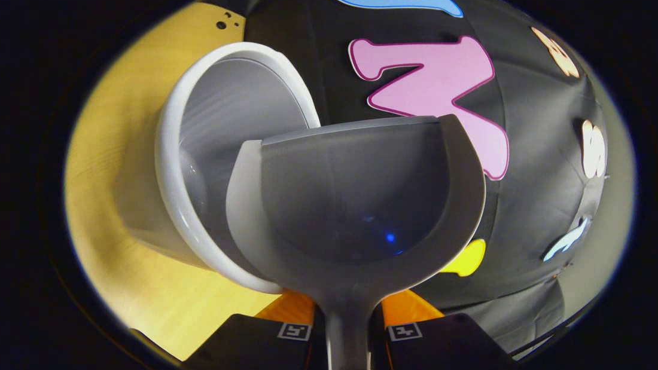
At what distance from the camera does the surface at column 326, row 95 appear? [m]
The depth is 0.364 meters.

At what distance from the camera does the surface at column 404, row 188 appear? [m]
The depth is 0.143 meters.

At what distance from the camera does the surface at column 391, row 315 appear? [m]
The depth is 0.072 meters.

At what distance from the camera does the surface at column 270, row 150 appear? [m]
The depth is 0.187 meters.

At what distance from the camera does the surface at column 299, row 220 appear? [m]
The depth is 0.157 meters.

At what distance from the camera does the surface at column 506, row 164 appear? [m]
The depth is 0.277 meters.

